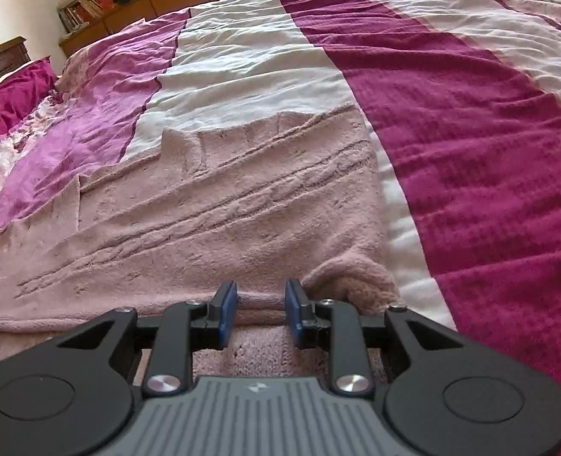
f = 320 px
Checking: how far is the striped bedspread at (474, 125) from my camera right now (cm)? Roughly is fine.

21 cm.

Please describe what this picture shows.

A black two-fingered gripper is positioned over a dusty-pink piece of fabric, which looks like a folded garment, lying on magenta and white striped bedding.

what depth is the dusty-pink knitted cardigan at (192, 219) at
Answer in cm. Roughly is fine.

22 cm.

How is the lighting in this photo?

The lighting is soft and fairly even, and the fabric can be seen clearly.

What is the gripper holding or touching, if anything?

Apparently the dusty-pink fabric

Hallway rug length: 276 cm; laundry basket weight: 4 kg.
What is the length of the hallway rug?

The hallway rug is 276 cm long.

